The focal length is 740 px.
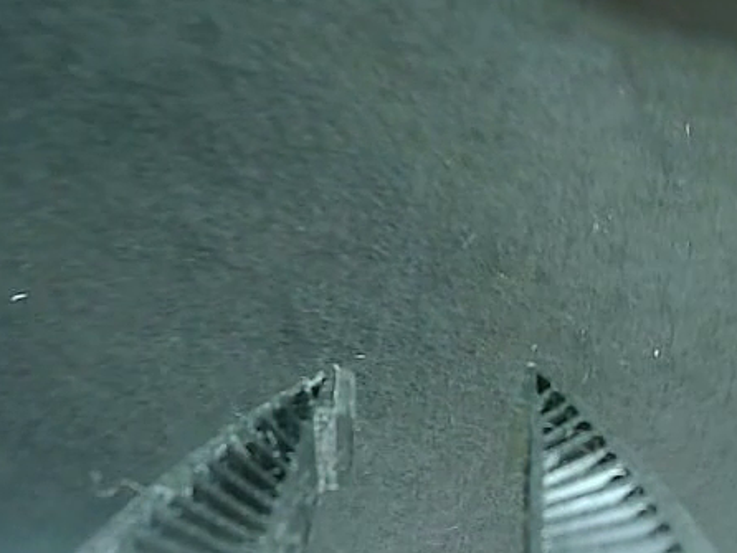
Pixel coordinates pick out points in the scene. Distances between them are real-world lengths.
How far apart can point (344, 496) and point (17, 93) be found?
13.0 cm

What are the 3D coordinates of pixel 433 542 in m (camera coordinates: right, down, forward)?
(0.018, 0.074, 0.206)

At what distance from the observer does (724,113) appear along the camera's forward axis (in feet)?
0.67

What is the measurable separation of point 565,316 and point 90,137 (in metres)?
0.13

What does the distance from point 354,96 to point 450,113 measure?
0.03 meters

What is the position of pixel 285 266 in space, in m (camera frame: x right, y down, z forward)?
(-0.022, -0.003, 0.193)

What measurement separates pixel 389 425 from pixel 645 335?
77 millimetres

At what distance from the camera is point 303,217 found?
0.19 meters

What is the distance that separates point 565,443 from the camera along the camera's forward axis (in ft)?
0.36

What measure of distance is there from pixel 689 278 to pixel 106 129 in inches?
6.31

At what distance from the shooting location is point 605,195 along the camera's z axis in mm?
202

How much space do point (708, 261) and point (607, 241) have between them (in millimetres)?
31

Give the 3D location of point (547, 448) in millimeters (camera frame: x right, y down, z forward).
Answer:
(26, 25, 108)

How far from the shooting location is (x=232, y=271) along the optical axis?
7.55 inches

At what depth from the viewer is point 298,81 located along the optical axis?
0.19 meters

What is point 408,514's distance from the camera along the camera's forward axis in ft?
0.67

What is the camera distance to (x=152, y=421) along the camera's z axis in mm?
193

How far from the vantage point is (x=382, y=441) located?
0.20 meters
